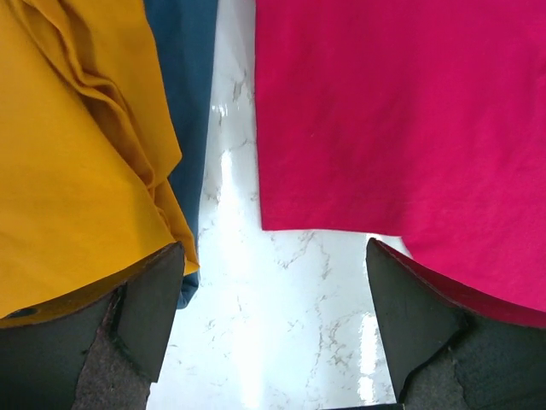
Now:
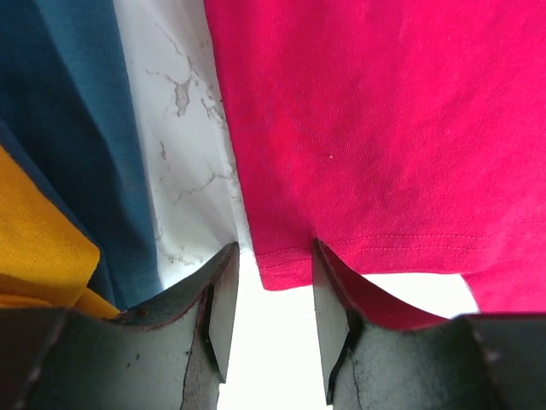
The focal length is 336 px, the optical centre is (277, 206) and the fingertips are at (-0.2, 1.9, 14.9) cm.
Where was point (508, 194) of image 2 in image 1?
[424, 172]
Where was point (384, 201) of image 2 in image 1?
[344, 171]
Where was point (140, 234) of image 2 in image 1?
[202, 159]
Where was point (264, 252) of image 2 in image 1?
[266, 199]
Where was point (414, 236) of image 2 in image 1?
[365, 199]
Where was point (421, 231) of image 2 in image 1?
[370, 195]
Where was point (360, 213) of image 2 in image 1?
[329, 178]
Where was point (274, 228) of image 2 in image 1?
[274, 181]
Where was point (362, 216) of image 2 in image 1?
[330, 181]
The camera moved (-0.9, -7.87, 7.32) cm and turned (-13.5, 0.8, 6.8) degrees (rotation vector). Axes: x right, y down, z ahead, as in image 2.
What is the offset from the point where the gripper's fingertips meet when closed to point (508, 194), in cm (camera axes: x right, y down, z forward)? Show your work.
Match in image 1: (424, 172)
Lens distortion: small
With the camera's turn undone = (424, 172) rotated by (13.5, -0.8, -6.8) degrees = (417, 71)
Shift in y = 71 − 194 = -123 px
Pixels from centre = 71 − 206 = -135 px
Depth = (focal length × move down − pixels from centre × move ahead) ÷ shift = (336 × (-7.87) − (-135) × 7.32) ÷ (-123) = (-2644.32 − (-988.2)) ÷ (-123) = -1656.12 ÷ (-123) = 13.5 cm
Right of the camera ≈ 9.5 cm
Down from the camera ≈ -0.5 cm
From the fingertips = (right, down, depth) − fingertips = (9.5, -0.5, 13.5) − (-0.2, 1.9, 14.9) = (9.7, -2.4, -1.4) cm
Is that point where the fingertips would close? no
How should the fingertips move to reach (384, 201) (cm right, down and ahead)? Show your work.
Match in image 1: (344, 171)
Lens distortion: small
With the camera's turn undone = (344, 171) rotated by (13.5, -0.8, -6.8) degrees = (333, 80)
Shift in y = 80 − 201 = -121 px
Pixels from centre = 80 − 206 = -126 px
Depth = (focal length × move down − pixels from centre × move ahead) ÷ shift = (336 × (-7.87) − (-126) × 7.32) ÷ (-121) = (-2644.32 − (-922.32)) ÷ (-121) = -1722 ÷ (-121) = 14.2 cm
Right of the camera = (x − centre x) × depth ÷ focal length = (384 − 277) × 14.2 ÷ 336 = 4.5 cm
Down from the camera = (y − centre y) × depth ÷ focal length = (201 − 206) × 14.2 ÷ 336 = -0.2 cm
From the fingertips = (right, down, depth) − fingertips = (4.5, -0.2, 14.2) − (-0.2, 1.9, 14.9) = (4.7, -2.1, -0.7) cm
Is that point where the fingertips would close? no
